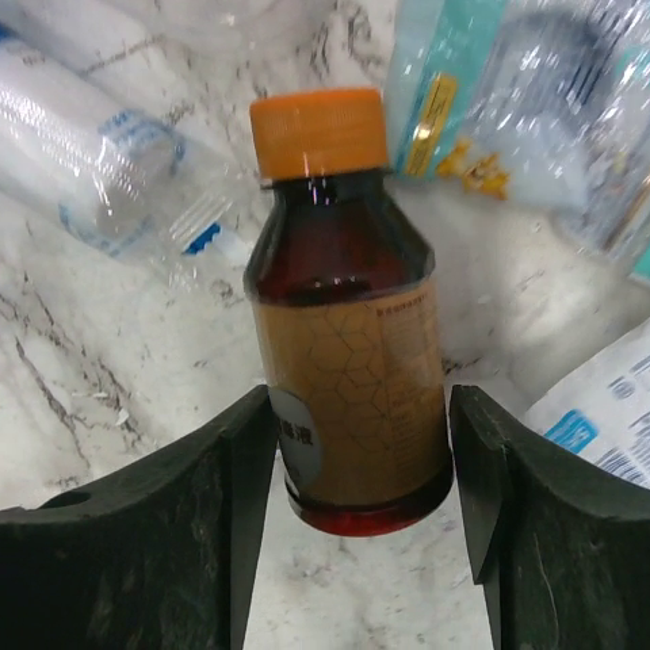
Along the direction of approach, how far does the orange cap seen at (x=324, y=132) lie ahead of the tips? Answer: 1.2 centimetres
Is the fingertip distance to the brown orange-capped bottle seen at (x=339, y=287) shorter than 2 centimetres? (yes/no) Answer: No
